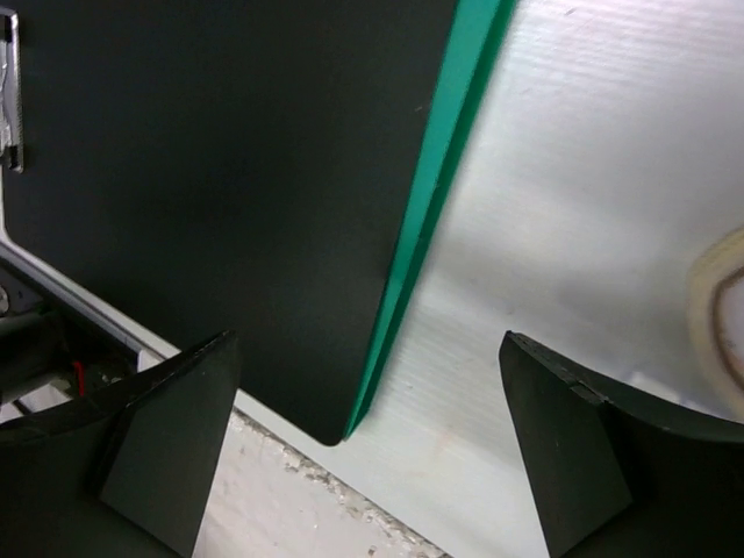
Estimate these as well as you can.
The forward offset of the green board at x=481, y=20 from the gripper's fingertips along the gripper's axis is 7 centimeters.
In camera coordinates, the black sheet at x=223, y=148 has a depth of 22 centimeters.
Lining my fingers up with the black sheet at x=223, y=148 takes a sideways move of 7 centimeters left.
The left-right offset of the green board at x=481, y=20 with respect to the end effector is 4 centimeters right.
